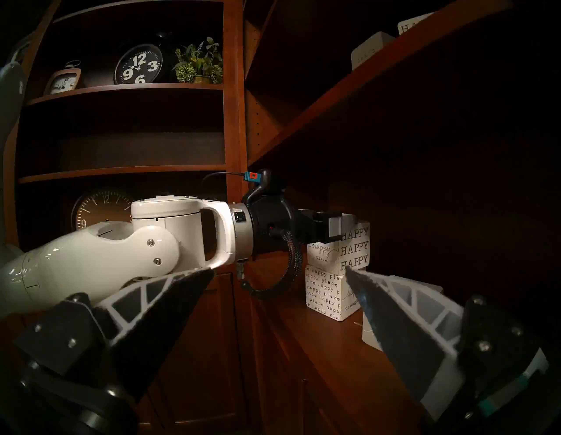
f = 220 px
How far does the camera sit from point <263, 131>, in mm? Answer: Roughly 650 millimetres
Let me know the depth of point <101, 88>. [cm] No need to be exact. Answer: Roughly 53 centimetres
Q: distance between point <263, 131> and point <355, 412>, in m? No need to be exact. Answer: Roughly 0.67 metres
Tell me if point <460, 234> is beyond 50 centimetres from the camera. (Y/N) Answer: N
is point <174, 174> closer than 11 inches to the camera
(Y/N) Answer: N
